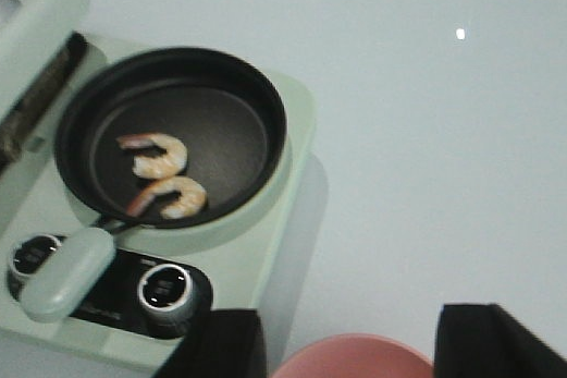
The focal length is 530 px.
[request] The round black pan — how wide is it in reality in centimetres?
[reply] That'd be about 16.4 cm.
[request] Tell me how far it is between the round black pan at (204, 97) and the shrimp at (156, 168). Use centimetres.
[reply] Best guess: 8.4 cm.
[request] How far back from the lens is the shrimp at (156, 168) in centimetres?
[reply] It's roughly 39.3 cm from the lens.
